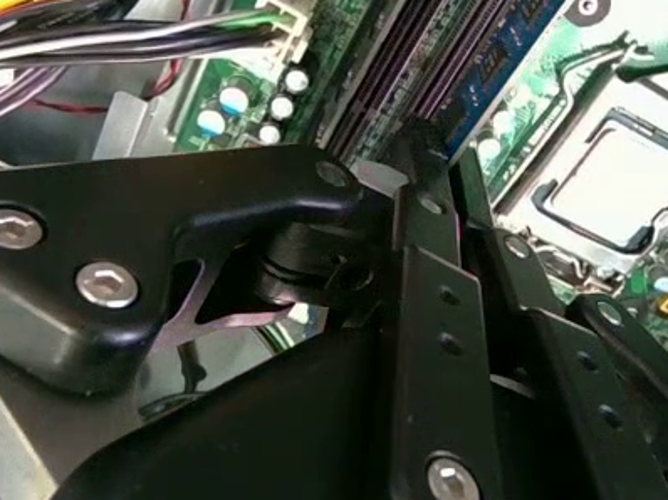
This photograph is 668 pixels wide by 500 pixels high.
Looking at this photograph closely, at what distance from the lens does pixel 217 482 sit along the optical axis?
65mm

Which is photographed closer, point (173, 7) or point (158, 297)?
point (158, 297)

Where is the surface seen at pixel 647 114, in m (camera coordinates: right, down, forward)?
(0.085, -0.037, 0.173)

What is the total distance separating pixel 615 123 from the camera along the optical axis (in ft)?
0.57

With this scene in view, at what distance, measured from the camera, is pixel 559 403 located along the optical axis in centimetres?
8.6

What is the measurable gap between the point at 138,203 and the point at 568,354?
63mm

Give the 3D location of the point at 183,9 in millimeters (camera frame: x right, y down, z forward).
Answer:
(-40, -64, 176)

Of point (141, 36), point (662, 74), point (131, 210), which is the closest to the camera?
point (131, 210)

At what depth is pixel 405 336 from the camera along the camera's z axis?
0.08 meters

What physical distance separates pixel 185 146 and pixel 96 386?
13.3cm

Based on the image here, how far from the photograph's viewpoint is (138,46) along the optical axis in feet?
0.43

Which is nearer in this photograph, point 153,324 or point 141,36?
point 153,324

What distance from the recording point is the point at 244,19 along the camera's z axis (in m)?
0.14

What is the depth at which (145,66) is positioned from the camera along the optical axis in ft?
0.66

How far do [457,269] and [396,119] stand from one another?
8.5 centimetres

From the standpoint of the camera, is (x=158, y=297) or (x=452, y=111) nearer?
(x=158, y=297)

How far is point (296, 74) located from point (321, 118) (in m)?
0.01

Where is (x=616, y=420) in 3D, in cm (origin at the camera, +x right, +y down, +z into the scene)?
(3.7, 2.2, 8.6)

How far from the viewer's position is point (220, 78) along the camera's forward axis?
0.605 feet

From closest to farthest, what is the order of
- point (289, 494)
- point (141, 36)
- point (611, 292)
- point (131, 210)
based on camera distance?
point (289, 494) → point (131, 210) → point (141, 36) → point (611, 292)

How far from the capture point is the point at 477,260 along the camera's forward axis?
0.13m

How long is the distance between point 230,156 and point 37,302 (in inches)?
1.78

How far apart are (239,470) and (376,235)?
0.196 feet
